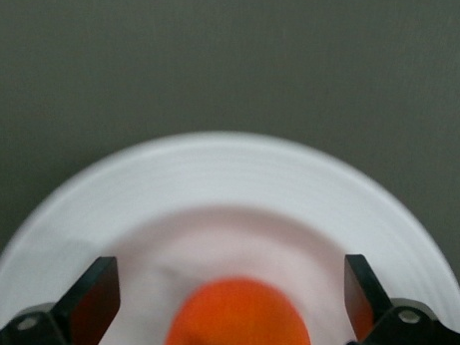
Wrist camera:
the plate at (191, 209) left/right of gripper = Left
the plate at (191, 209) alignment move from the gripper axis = Left by 2.0 cm, up by 2.7 cm
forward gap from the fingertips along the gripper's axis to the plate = 1.3 cm
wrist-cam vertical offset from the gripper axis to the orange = Down by 1.3 cm
